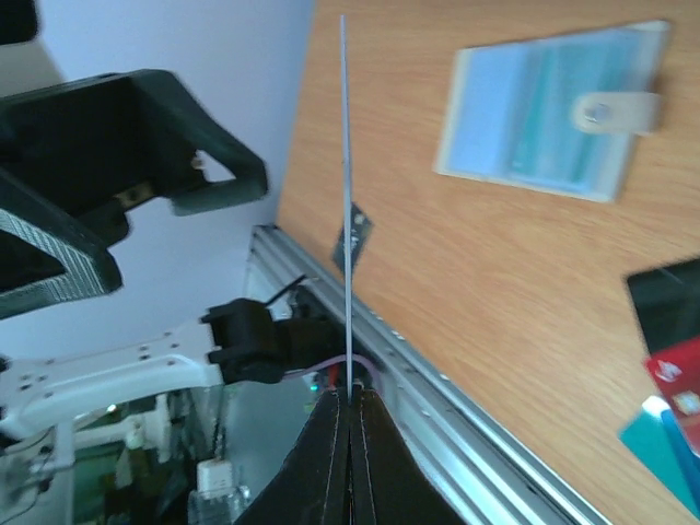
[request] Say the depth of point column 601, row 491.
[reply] 26.7 centimetres
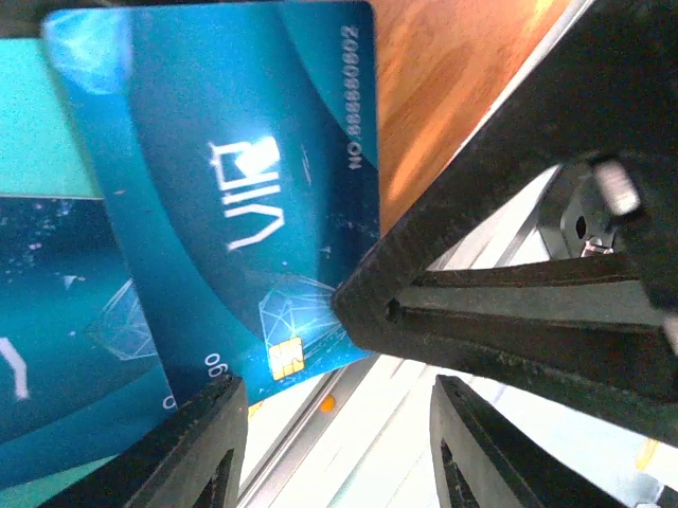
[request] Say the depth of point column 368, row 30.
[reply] 9.0 centimetres
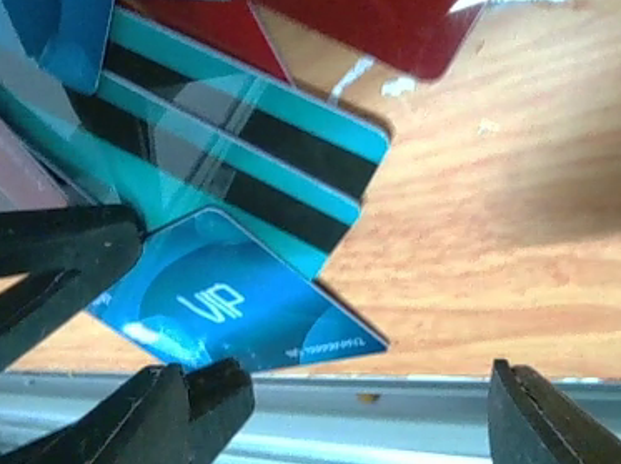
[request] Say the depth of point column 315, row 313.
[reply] 14.8 centimetres
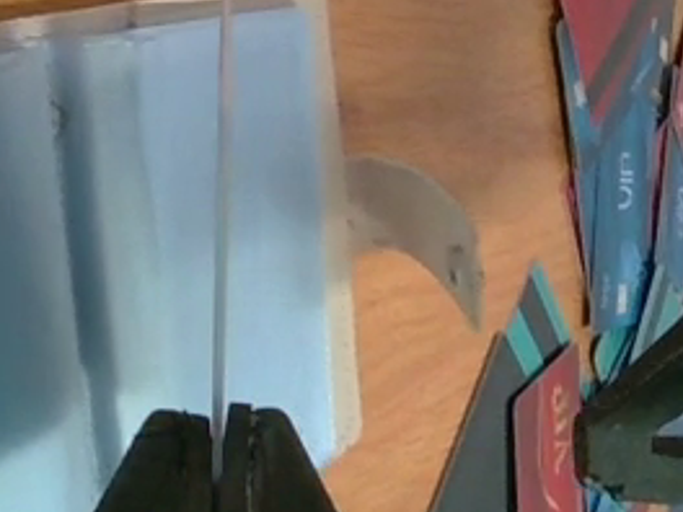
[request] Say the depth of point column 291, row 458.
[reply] 8.4 centimetres
